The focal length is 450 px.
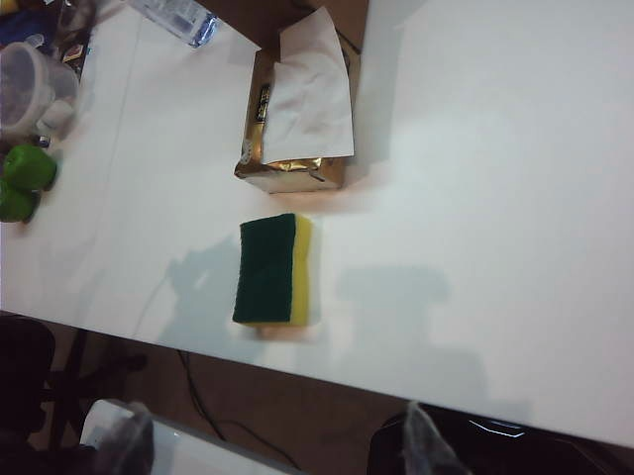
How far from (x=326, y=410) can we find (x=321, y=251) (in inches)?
39.20

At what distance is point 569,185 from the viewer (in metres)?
0.311

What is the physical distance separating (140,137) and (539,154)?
1.837ft

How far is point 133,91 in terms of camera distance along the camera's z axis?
0.720 metres

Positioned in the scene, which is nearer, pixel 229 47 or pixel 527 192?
pixel 527 192

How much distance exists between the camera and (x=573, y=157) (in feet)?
1.028

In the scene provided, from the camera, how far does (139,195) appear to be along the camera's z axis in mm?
642

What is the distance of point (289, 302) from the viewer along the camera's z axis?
39.8 cm

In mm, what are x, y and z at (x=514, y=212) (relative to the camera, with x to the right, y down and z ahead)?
(139, -17, 329)

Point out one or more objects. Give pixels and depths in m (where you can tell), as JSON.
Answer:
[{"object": "clear plastic container", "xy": [35, 89]}, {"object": "sponge", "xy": [272, 270], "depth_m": 0.422}, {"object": "tissue pack", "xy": [299, 119], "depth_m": 0.400}]

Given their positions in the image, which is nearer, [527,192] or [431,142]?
[527,192]

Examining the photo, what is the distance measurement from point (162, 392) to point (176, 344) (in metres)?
1.377

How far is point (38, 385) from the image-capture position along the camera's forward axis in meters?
1.698

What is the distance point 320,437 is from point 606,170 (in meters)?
1.182

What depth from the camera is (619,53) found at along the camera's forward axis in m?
0.309

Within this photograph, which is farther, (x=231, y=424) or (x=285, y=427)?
(x=231, y=424)

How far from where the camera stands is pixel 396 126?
0.406 meters

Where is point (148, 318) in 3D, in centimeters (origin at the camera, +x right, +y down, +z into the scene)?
(-21.8, 10.3, 56.5)
